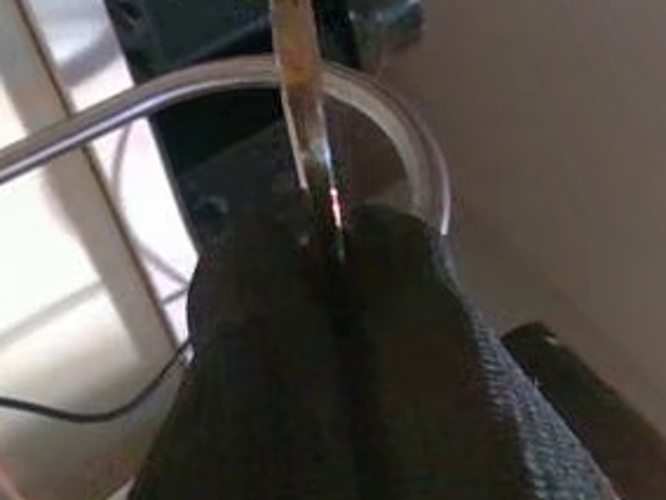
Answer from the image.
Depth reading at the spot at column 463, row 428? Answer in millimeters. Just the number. 66
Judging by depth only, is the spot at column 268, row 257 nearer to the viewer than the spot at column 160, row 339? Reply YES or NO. YES
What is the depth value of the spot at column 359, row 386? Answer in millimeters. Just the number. 73
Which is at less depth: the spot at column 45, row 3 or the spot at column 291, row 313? spot at column 291, row 313
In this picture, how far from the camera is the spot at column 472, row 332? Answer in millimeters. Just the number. 75
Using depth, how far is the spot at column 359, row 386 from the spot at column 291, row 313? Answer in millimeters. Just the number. 9
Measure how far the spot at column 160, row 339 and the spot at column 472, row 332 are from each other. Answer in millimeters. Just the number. 673
